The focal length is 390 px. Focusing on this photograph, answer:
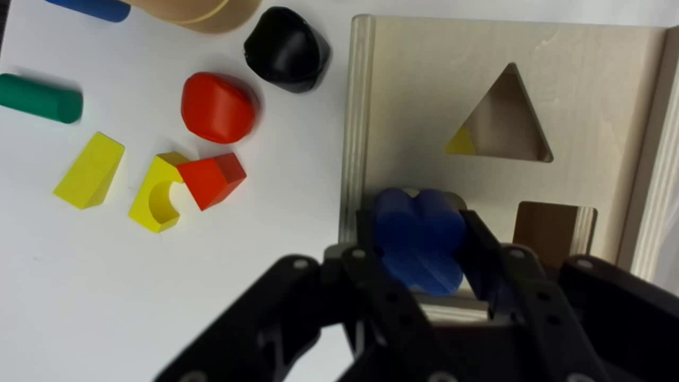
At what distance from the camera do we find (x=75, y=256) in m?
0.378

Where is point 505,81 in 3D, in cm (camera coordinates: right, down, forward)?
(7.3, -5.0, 17.5)

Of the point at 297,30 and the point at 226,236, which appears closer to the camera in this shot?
the point at 297,30

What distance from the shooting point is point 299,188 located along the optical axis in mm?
334

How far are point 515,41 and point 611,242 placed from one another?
10.3cm

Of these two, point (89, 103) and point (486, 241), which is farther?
point (89, 103)

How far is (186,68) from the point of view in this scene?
0.325 meters

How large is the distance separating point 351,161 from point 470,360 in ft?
0.364

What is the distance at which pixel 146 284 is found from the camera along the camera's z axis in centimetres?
37.4

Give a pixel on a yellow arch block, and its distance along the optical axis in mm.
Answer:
[154,197], 327 mm

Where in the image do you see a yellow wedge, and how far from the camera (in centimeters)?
(90, 170), 34.0 centimeters

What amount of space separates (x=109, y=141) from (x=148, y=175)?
6.6 cm

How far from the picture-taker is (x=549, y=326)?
0.283 feet

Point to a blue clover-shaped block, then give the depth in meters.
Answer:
[419, 254], 0.153 meters

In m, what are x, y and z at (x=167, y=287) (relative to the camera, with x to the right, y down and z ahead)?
(-0.167, 0.092, 0.372)

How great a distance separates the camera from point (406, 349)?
7.7 centimetres

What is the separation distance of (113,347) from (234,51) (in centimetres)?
31.8

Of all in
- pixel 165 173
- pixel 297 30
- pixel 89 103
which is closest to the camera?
pixel 297 30

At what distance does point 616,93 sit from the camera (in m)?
0.169

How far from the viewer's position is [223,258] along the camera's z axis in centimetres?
35.8

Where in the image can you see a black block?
(286, 50)
